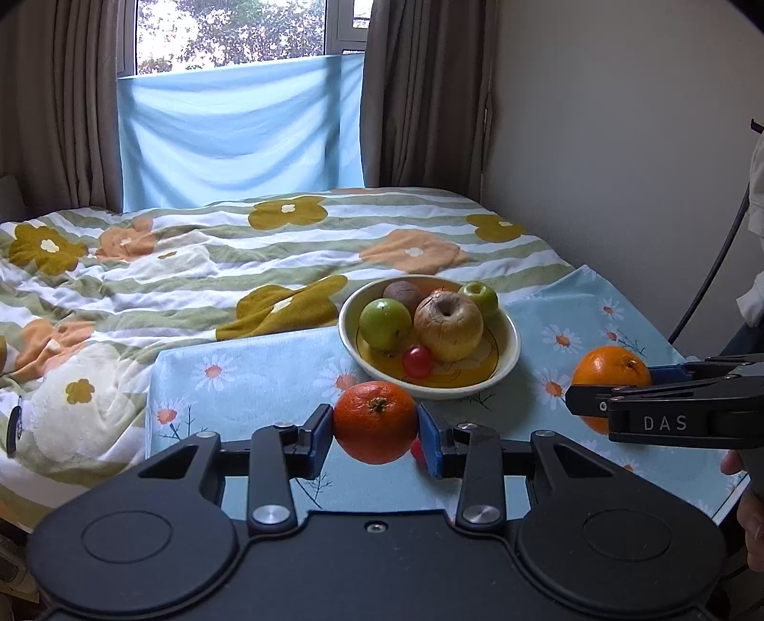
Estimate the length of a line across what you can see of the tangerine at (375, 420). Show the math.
True size ≈ 3.5 cm
Endpoints: (375, 380), (375, 464)
Apparent size = 464 − 380 = 84 px
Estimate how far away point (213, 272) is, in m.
0.854
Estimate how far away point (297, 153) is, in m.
1.437
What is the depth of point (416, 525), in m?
0.061
